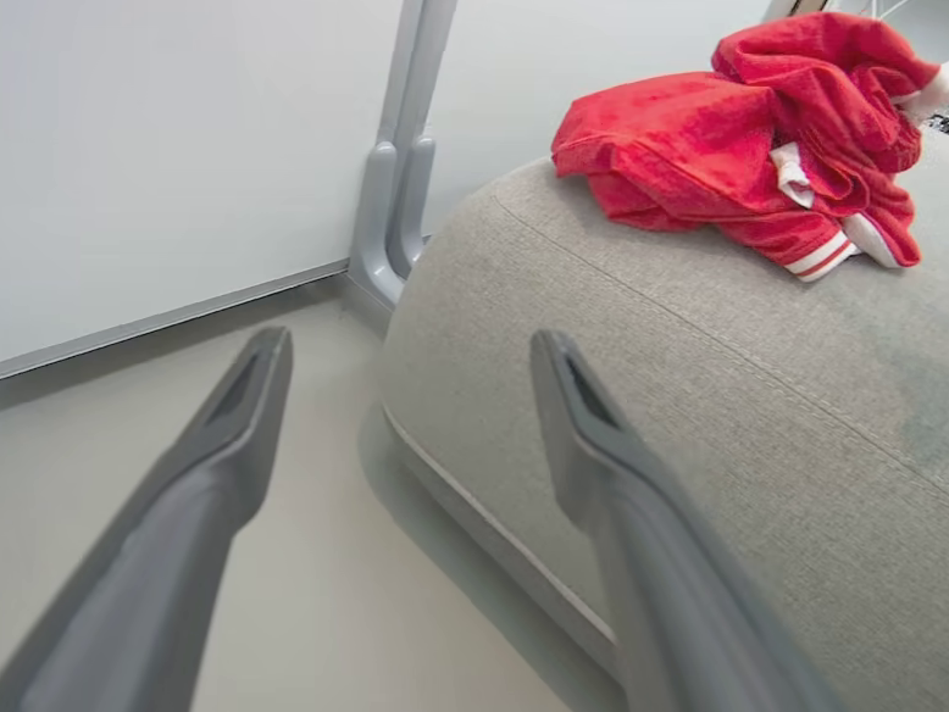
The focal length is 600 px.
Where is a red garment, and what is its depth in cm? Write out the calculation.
Position in the image: (682, 143)
Endpoints: (600, 91), (910, 166)
Size in the image = √((910 − 600)² + (166 − 91)²) = 319 px
Real size ≈ 19.5 cm
Distance = focal length × real size / size in the image = 600 × 19.5 / 319 = 36.7 cm
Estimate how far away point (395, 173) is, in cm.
74.8
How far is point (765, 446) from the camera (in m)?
0.31
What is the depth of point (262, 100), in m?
0.56
